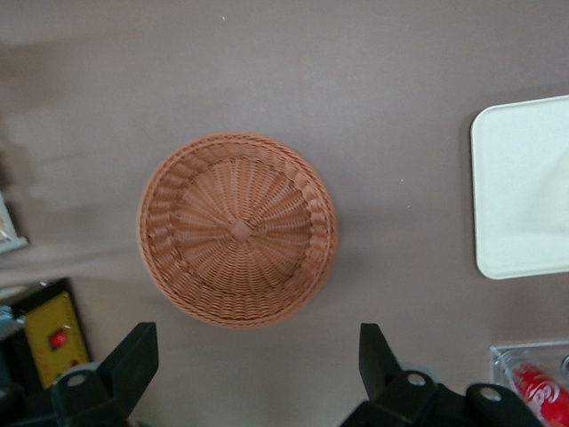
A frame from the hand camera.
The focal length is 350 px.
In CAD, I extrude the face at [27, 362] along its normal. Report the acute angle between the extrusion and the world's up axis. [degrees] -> 89°.
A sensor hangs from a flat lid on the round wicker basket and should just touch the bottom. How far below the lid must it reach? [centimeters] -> 4.4 centimeters.
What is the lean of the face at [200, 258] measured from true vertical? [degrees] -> 87°.
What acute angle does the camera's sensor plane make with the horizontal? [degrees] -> 10°.
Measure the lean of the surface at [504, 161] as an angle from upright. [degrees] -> 90°.
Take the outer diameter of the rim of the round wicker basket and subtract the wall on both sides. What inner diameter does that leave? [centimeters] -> 27.4 centimeters.
